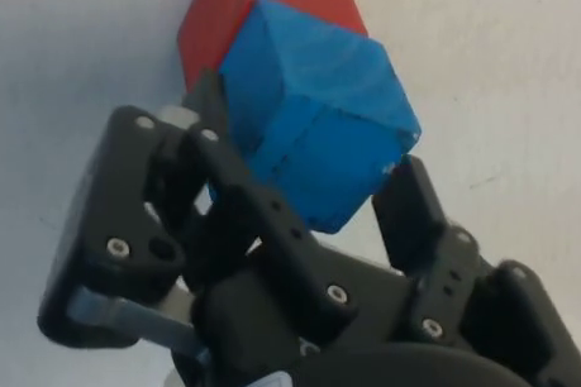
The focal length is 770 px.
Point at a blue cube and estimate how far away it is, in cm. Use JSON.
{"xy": [323, 122], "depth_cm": 22.2}
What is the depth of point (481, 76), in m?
0.347
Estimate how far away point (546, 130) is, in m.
0.376
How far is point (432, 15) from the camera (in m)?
0.320
